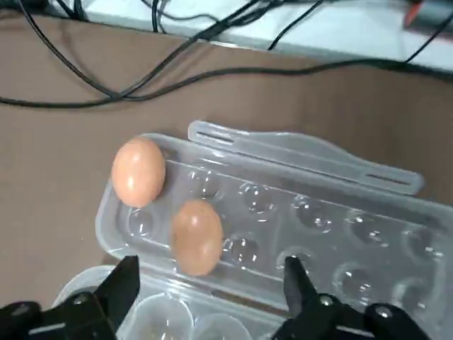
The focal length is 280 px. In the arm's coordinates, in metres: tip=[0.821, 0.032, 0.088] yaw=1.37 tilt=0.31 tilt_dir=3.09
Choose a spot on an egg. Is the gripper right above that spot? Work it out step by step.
Egg: at (139, 163)
Going straight down, the gripper lands at: (222, 251)
Error right in the picture ≈ -0.065 m
Error up in the picture ≈ 0.068 m
Picture right, in the arm's axes = (cos(yaw), sin(yaw)) = (cos(1.37), sin(1.37)) = (0.199, 0.980)
Picture up, in the arm's axes = (-sin(yaw), cos(yaw)) = (-0.980, 0.199)
Move = error right × picture right + error up × picture up = -0.065 × (0.199, 0.980) + 0.068 × (-0.980, 0.199) = (-0.080, -0.050) m
New position = tip + move = (0.821, 0.032) + (-0.080, -0.050) = (0.741, -0.018) m
Distance to move = √((-0.080)² + (-0.050)²) = 0.094 m
Lined up (within 0.02 m)? 0.094 ≥ 0.02, so no
